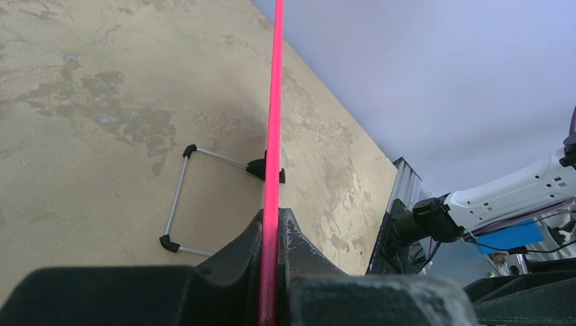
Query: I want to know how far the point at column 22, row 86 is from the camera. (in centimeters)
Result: Somewhere near 33.1 cm.
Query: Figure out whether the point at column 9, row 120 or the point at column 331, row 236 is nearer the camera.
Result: The point at column 9, row 120 is the nearer one.
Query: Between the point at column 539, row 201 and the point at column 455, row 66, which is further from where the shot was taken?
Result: The point at column 455, row 66 is further.
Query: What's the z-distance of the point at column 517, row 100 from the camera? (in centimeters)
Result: Around 68.9 cm.
